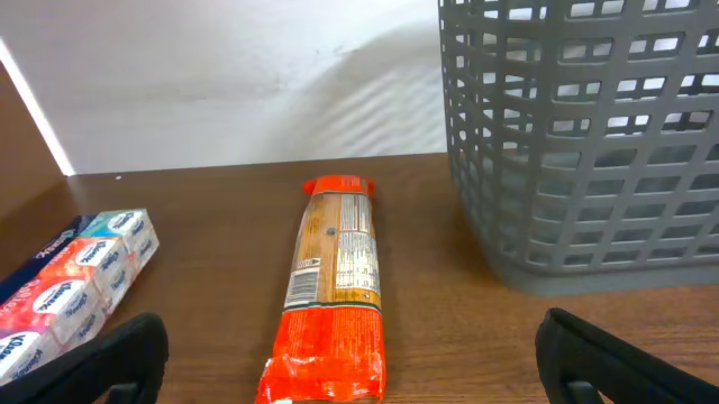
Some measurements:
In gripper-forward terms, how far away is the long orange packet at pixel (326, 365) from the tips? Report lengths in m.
Still 0.103m.

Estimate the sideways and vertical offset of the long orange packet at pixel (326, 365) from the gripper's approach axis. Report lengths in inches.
It's 0.9in to the left and 5.3in down in the gripper's frame.

